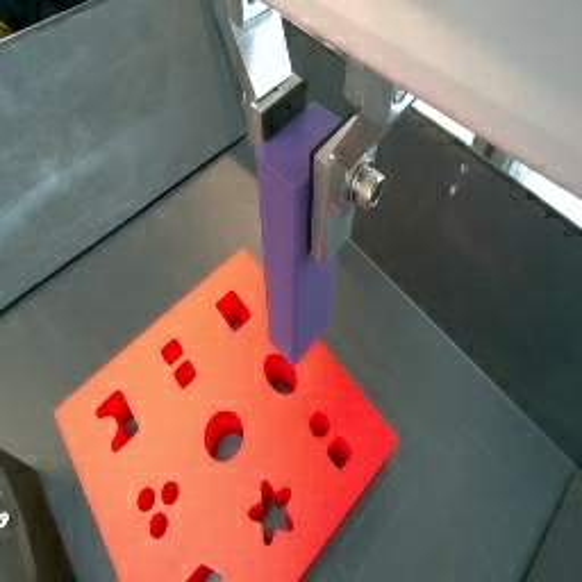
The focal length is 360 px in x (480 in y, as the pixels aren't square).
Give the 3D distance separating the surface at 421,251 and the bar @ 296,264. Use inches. 11.5 in
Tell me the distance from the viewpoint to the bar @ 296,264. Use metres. 0.150 m
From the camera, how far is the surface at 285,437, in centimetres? 31.8 cm
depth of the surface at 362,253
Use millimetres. 472 mm
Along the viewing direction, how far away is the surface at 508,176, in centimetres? 29.8 cm
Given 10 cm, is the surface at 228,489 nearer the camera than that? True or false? false
